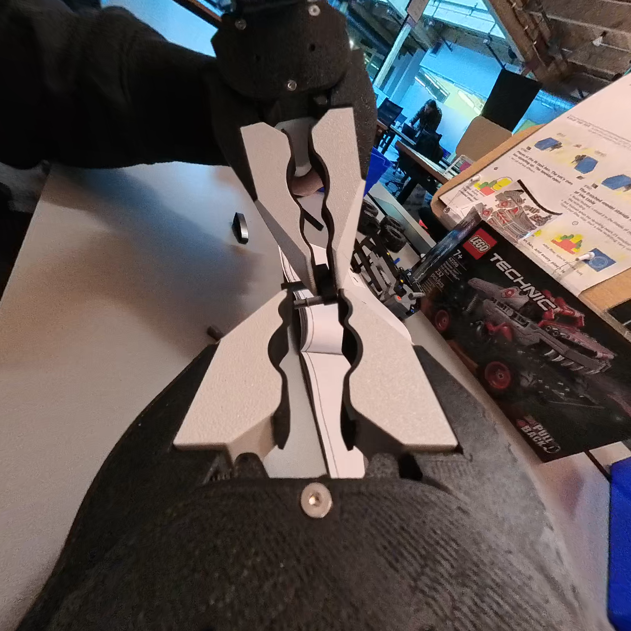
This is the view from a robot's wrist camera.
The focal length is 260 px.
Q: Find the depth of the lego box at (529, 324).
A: 30.5 centimetres.
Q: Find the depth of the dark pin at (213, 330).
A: 19.7 centimetres.
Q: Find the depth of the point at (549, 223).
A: 41.0 centimetres.
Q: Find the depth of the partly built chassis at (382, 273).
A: 36.8 centimetres.
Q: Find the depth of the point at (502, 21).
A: 449.1 centimetres.
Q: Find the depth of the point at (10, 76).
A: 17.2 centimetres.
